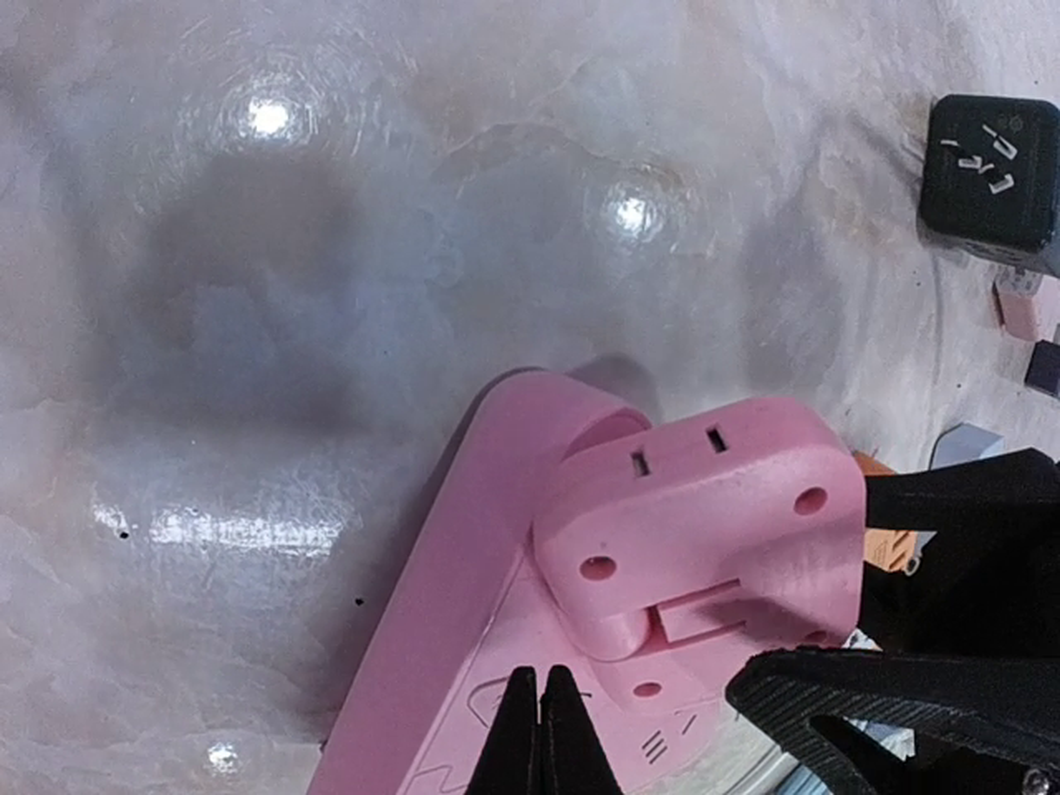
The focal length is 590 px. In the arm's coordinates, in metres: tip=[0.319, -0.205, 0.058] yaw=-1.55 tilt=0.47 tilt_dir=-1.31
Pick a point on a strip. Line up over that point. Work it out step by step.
Strip: pixel (448, 663)
Spot straight below the gripper: (508, 643)
Gap right in the image ≈ -0.011 m
Gap up in the image ≈ -0.005 m
Image right, in the arm's axes = (cos(yaw), sin(yaw)) = (cos(-1.55), sin(-1.55)) = (0.021, -1.000)
Image up, in the arm's axes = (-sin(yaw), cos(yaw)) = (1.000, 0.021)
Move = gap right * image right + gap up * image up = -0.011 * (0.021, -1.000) + (-0.005) * (1.000, 0.021) = (-0.005, 0.011) m
Target = tip + move = (0.319, -0.205) + (-0.005, 0.011) = (0.314, -0.194) m
Distance to move = sqrt((-0.005)^2 + 0.011^2) = 0.012 m
Lined up before moving (within 0.02 m)? 0.012 < 0.02, so yes
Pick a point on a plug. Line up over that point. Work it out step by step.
Plug: pixel (696, 530)
Spot straight below the gripper: (508, 643)
Gap right in the image ≈ 0.026 m
Gap up in the image ≈ 0.028 m
Image right, in the arm's axes = (cos(yaw), sin(yaw)) = (cos(-1.55), sin(-1.55)) = (0.021, -1.000)
Image up, in the arm's axes = (-sin(yaw), cos(yaw)) = (1.000, 0.021)
Move = gap right * image right + gap up * image up = 0.026 * (0.021, -1.000) + 0.028 * (1.000, 0.021) = (0.029, -0.025) m
Target = tip + move = (0.319, -0.205) + (0.029, -0.025) = (0.348, -0.230) m
Distance to move = sqrt(0.029^2 + (-0.025)^2) = 0.038 m
Lined up before moving (within 0.02 m)? 0.038 >= 0.02, so no
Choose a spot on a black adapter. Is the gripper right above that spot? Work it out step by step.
Black adapter: pixel (992, 169)
Spot straight below the gripper: (508, 643)
Gap right in the image ≈ 0.188 m
Gap up in the image ≈ 0.101 m
Image right, in the arm's axes = (cos(yaw), sin(yaw)) = (cos(-1.55), sin(-1.55)) = (0.021, -1.000)
Image up, in the arm's axes = (-sin(yaw), cos(yaw)) = (1.000, 0.021)
Move = gap right * image right + gap up * image up = 0.188 * (0.021, -1.000) + 0.101 * (1.000, 0.021) = (0.105, -0.186) m
Target = tip + move = (0.319, -0.205) + (0.105, -0.186) = (0.424, -0.391) m
Distance to move = sqrt(0.105^2 + (-0.186)^2) = 0.214 m
Lined up (within 0.02 m)? 0.214 >= 0.02, so no
